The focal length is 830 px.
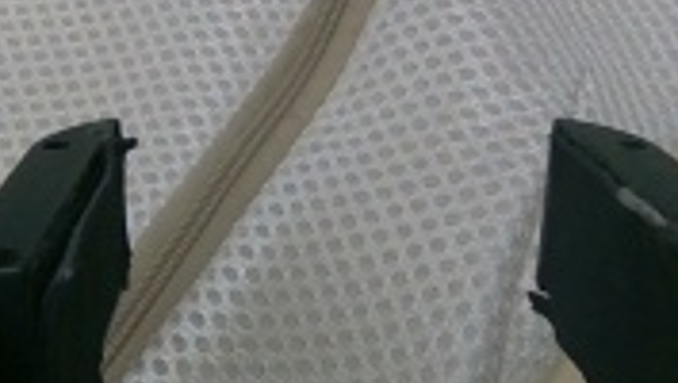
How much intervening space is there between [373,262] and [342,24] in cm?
5.3

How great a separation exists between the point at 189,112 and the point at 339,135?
0.031m

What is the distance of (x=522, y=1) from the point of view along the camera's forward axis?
0.613ft

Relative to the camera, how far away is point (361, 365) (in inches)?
5.97

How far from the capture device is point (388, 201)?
0.541 ft

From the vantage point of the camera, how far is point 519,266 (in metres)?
0.162

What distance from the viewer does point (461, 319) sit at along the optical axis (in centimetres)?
15.7

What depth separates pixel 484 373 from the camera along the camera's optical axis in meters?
0.154

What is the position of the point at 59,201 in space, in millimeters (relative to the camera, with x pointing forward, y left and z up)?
(80, 28, -1)

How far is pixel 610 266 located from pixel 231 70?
101 mm

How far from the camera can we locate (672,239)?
82mm

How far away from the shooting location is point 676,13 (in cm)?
19.0

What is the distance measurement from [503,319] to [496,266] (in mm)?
10

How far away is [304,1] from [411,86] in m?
0.030

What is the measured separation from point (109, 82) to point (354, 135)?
5.2 cm

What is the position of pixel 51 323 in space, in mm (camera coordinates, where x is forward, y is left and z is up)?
(72, 25, -11)

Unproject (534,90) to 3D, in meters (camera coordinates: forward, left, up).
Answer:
(0.178, -0.041, 0.022)

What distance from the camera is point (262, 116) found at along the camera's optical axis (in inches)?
6.63
